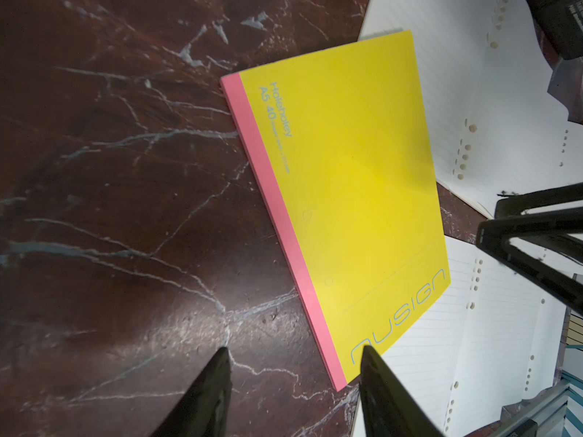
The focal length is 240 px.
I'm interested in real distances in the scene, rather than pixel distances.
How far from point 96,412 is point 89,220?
0.085 meters

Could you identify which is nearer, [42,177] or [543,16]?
[42,177]

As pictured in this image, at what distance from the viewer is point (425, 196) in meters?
0.212

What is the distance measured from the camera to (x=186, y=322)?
5.16 inches

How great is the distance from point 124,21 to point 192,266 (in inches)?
4.28

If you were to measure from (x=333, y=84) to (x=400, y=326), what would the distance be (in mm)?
189

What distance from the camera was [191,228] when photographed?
128 mm

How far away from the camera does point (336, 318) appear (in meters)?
0.178

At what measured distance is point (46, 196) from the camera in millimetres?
101

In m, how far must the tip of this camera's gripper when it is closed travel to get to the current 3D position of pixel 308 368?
0.094

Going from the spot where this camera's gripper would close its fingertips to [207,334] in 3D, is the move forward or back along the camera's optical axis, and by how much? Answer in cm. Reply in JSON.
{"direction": "forward", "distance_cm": 4.2}

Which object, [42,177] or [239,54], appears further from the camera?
[239,54]

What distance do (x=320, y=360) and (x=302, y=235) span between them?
3.55 inches

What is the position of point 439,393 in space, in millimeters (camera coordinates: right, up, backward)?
(158, -175, -259)

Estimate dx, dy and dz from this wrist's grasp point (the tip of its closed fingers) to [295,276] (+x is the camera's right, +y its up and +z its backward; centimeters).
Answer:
(0.1, 1.4, -6.4)

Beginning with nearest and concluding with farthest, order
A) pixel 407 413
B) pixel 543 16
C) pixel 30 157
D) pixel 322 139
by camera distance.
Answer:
pixel 407 413 → pixel 30 157 → pixel 322 139 → pixel 543 16

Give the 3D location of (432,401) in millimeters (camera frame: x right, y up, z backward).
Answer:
(147, -179, -253)

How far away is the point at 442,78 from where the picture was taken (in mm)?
214

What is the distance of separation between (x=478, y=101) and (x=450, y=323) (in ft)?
0.712

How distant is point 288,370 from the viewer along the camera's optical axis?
0.166 m

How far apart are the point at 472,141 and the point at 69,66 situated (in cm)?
31.0

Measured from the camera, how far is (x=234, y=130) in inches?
5.31

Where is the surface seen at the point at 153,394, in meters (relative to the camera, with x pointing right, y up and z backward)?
(-0.071, -0.085, -0.127)

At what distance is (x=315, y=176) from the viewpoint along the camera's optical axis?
0.157m

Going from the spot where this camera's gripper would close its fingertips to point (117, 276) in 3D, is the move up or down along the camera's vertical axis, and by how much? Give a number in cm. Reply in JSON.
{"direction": "up", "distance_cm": 2.5}

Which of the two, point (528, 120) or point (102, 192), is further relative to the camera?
point (528, 120)

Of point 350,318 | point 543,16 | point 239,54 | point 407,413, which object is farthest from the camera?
point 543,16
